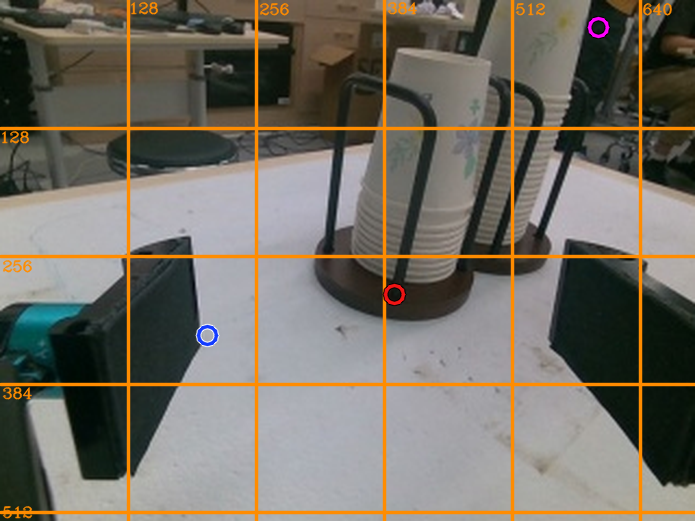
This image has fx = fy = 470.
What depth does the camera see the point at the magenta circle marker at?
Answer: about 263.8 cm
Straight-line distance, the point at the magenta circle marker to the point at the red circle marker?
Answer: about 302.4 cm
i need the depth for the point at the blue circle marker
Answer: about 25.1 cm
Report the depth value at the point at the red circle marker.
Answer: about 27.9 cm
